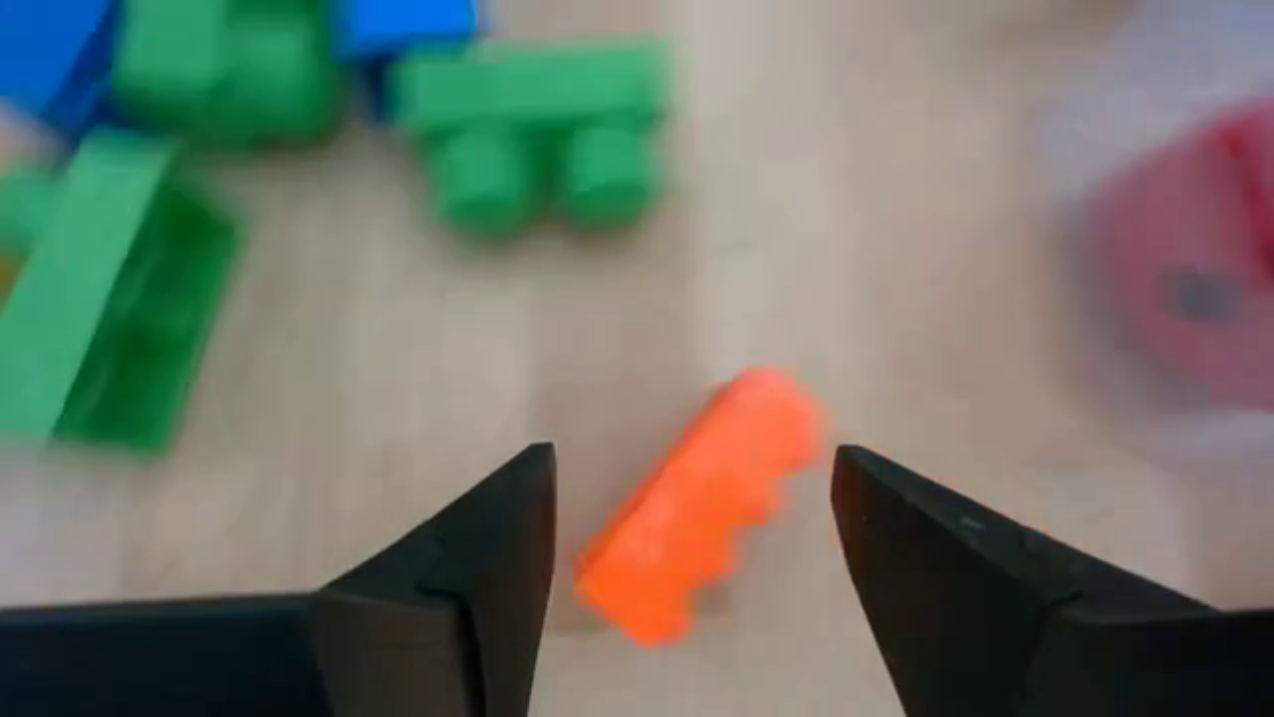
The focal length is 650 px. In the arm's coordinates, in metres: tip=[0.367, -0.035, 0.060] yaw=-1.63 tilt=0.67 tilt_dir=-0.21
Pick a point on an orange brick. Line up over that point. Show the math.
Orange brick: at (695, 506)
Spot straight below the gripper: (685, 484)
Gap right in the picture ~ 0.002 m
Gap up in the picture ~ -0.004 m
Picture right, in the arm's axes = (cos(yaw), sin(yaw)) = (cos(-1.63), sin(-1.63)) = (-0.059, -0.998)
Picture up, in the arm's axes = (-sin(yaw), cos(yaw)) = (0.998, -0.059)
Move = gap right * picture right + gap up * picture up = 0.002 * (-0.059, -0.998) + (-0.004) * (0.998, -0.059) = (-0.004, -0.002) m
Goal = tip + move = (0.367, -0.035) + (-0.004, -0.002) = (0.363, -0.037) m
Distance to move = sqrt((-0.004)**2 + (-0.002)**2) = 0.004 m
Lined up already (within 0.02 m)? 0.004 < 0.02, so yes
